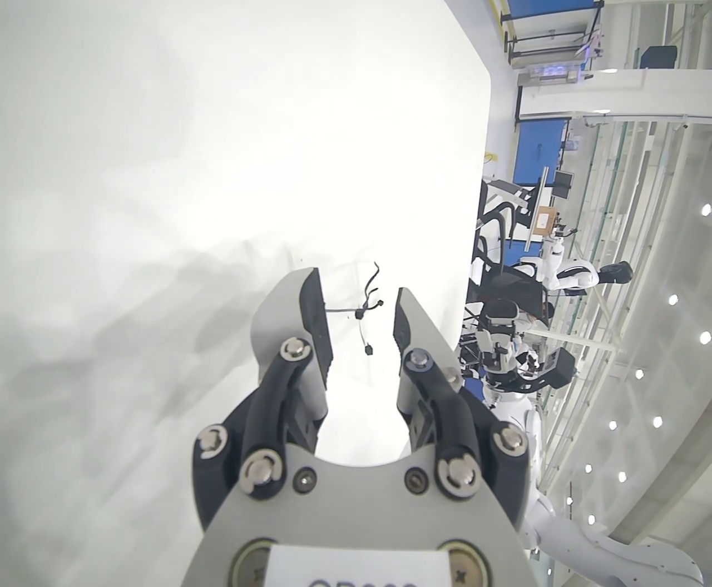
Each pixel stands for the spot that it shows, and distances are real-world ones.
[request] How far are the spot at x=387, y=207 and the spot at x=547, y=151 from each other?
[reply] approximately 557.1 cm
[request] how much deeper in the frame is the spot at x=639, y=405 than the spot at x=599, y=114
[reply] approximately 65.1 cm
[request] Can you tell how far the spot at x=90, y=484 is from the camera?
[reply] approximately 8.3 cm
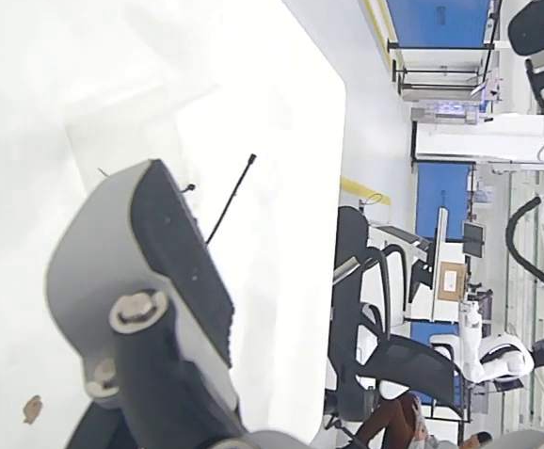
[request] How far are the spot at x=313, y=425 and the spot at x=70, y=175 from each other?
[reply] approximately 60.9 cm
[request] how much deeper in the frame is the spot at x=313, y=425 than the spot at x=156, y=255
[reply] approximately 64.9 cm
[request] Can you tell how far the spot at x=149, y=253 is from the camera?
[reply] approximately 9.7 cm
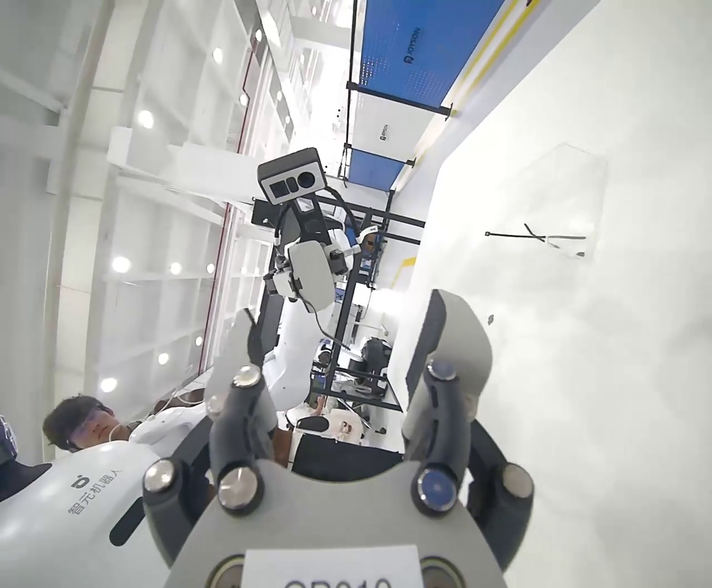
[request] How far are the spot at x=620, y=387 and the spot at x=580, y=65 from each other?
[reply] approximately 32.0 cm
[request] how much deeper in the frame is the spot at x=236, y=36 than the spot at x=411, y=84
[reply] approximately 116.0 cm
[request] Can you tell how far the spot at x=620, y=387 is from the camera?
[reply] approximately 16.8 cm
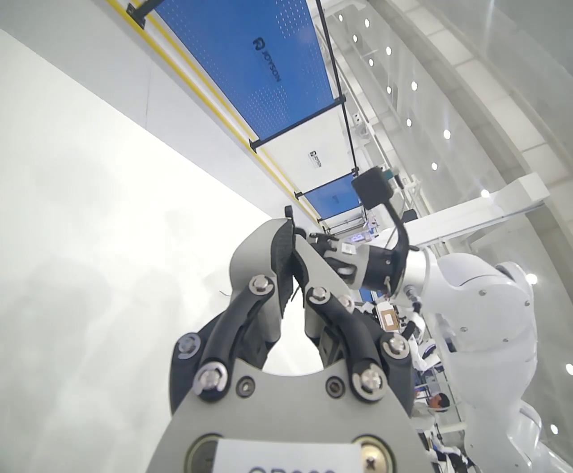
[request] How far are the spot at x=435, y=99 and the spot at x=129, y=62 from each other?
[reply] approximately 500.5 cm
[request] how much deeper in the frame is the spot at x=356, y=39 than the spot at x=129, y=62
[reply] approximately 383.4 cm
[request] Can you tell how far the spot at x=435, y=99 is from the camera?
[reply] approximately 397.4 cm
